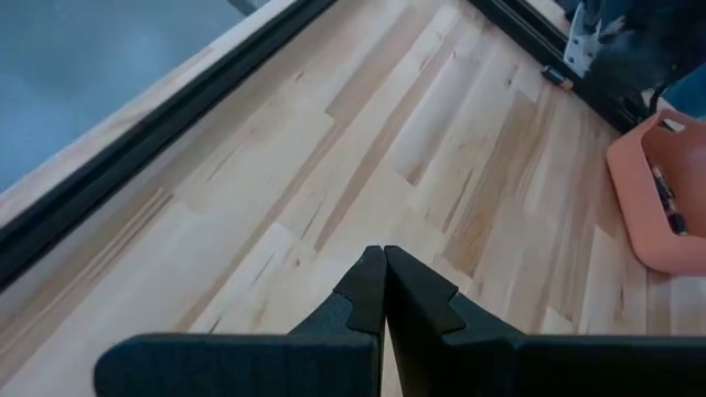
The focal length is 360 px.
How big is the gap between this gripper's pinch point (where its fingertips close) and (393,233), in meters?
0.210

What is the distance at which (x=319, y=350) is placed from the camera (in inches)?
1.35

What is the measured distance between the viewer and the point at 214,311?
0.787 ft

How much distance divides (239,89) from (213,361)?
309 mm

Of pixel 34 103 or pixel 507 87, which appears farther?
pixel 34 103

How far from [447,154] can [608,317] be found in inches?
9.88

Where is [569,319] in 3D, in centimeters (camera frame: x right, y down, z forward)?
(22.0, 12.0, 36.3)

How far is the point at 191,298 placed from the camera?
23.7cm

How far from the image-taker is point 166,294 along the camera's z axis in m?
0.232

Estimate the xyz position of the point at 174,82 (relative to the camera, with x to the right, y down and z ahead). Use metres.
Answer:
(-0.142, -0.094, 0.280)

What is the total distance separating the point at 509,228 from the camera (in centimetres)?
37.6

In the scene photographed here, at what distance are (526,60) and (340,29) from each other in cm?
29.4

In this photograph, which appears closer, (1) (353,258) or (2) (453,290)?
(2) (453,290)

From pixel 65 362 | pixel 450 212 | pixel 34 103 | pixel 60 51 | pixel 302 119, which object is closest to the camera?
pixel 65 362

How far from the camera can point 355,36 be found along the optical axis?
39.1cm

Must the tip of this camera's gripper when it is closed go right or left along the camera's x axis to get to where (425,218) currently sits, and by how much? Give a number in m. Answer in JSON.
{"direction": "right", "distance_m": 0.056}

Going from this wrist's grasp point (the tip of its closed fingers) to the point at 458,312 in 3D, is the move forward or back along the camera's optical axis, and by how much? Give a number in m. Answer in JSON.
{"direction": "back", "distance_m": 0.044}

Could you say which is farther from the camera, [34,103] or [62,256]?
[34,103]

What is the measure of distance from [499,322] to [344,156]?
0.900 ft

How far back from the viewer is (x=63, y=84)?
1.071m

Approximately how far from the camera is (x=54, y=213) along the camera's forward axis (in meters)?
0.211

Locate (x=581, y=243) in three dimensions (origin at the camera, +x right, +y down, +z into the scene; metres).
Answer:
(0.265, 0.048, 0.414)

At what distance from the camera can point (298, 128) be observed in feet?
1.047

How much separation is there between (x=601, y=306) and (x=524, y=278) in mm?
110

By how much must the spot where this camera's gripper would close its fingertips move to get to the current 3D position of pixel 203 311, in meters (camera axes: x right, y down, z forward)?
(-0.111, 0.054, 0.128)

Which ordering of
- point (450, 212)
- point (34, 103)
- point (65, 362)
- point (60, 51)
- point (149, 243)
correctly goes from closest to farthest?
point (65, 362)
point (149, 243)
point (450, 212)
point (34, 103)
point (60, 51)

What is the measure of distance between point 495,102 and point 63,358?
474mm
